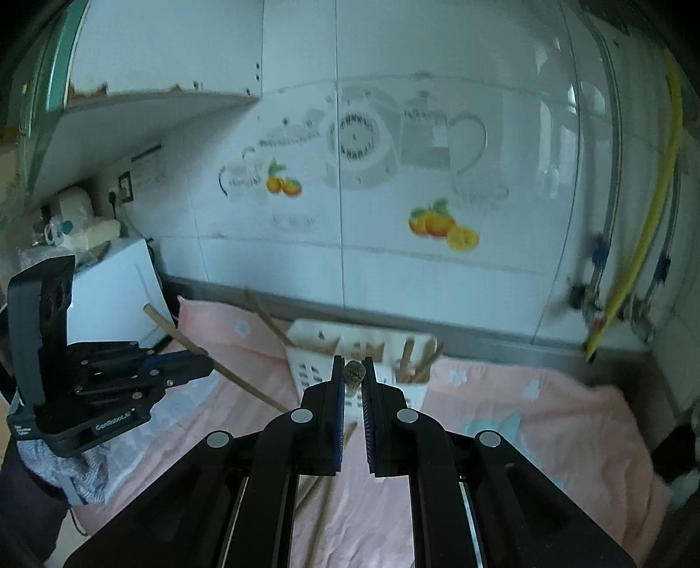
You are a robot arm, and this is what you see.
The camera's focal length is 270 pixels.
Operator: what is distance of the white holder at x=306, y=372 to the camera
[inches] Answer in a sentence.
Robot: The camera is 13.7 inches from the white holder at x=306, y=372.
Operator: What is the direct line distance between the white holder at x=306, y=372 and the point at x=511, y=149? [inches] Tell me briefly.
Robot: roughly 15.6 inches
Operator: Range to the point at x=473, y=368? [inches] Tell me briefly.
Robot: Somewhere near 15.4 inches.
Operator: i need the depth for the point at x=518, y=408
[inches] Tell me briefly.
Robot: Estimated at 14.7 inches.
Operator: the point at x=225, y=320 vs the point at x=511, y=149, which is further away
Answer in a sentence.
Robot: The point at x=225, y=320 is more distant.
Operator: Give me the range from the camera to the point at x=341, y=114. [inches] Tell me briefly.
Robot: Depth: 11.9 inches.
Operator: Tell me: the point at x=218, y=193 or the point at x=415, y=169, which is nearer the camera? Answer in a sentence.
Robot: It's the point at x=415, y=169.
